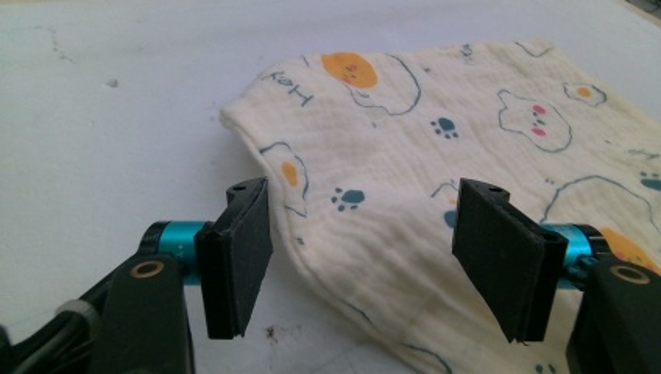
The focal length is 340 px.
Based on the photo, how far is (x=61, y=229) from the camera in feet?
0.423

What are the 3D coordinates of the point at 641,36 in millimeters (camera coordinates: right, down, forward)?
(313, -152, 339)

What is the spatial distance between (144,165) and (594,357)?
0.546 feet

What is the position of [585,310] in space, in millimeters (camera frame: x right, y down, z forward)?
(50, 24, 66)

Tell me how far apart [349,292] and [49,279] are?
0.106 metres

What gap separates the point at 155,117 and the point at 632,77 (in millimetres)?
364

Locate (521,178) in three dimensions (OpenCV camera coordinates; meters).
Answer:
(0.104, -0.005, 0.183)

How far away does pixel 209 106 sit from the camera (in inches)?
7.15

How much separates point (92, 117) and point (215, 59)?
76 millimetres

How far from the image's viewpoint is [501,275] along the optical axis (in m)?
0.079

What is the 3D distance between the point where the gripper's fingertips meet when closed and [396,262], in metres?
0.023

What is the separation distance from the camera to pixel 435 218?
13.0 cm

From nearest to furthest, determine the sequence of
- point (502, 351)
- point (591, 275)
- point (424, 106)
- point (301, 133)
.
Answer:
point (591, 275), point (502, 351), point (301, 133), point (424, 106)

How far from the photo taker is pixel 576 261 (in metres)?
0.073

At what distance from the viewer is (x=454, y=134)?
0.636ft

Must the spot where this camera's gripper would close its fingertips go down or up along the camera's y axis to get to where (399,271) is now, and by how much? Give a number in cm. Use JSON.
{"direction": "down", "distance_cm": 2.2}

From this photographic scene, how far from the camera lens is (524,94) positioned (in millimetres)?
233

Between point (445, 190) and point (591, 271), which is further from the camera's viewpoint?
point (445, 190)

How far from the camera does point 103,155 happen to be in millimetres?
153

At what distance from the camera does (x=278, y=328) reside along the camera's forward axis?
121mm

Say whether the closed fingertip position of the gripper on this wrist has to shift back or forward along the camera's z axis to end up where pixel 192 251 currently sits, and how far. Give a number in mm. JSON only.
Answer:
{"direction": "back", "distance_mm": 39}

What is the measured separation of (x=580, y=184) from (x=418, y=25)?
171 mm

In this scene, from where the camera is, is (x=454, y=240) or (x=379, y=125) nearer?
(x=454, y=240)

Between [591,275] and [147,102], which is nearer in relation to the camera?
[591,275]

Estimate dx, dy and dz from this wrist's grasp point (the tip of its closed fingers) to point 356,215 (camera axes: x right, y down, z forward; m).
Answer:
(0.000, 0.004, 0.017)

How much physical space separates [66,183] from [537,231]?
6.72 inches

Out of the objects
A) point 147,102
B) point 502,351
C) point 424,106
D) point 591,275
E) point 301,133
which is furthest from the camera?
point 424,106
